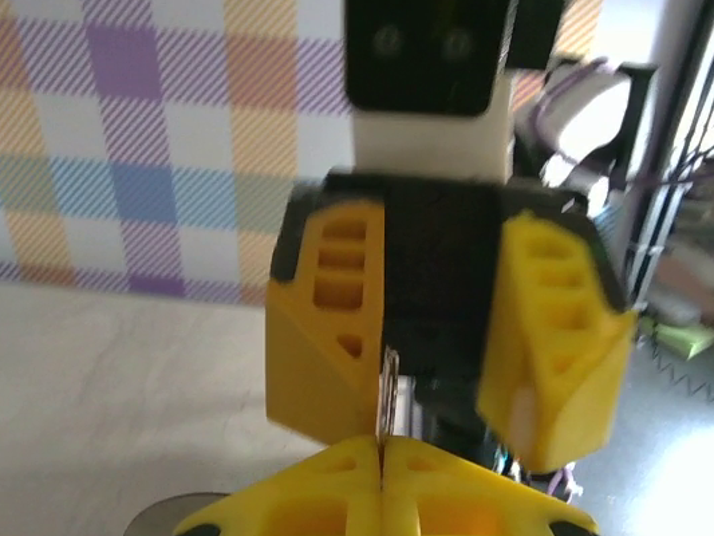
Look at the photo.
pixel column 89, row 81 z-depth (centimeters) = 69.1
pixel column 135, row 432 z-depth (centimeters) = 52.4
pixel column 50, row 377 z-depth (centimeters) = 58.8
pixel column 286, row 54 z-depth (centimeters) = 64.9
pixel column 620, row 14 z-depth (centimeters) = 58.4
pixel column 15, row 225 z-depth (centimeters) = 80.4
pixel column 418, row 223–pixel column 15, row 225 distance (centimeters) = 84.0
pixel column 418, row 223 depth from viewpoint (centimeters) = 15.6
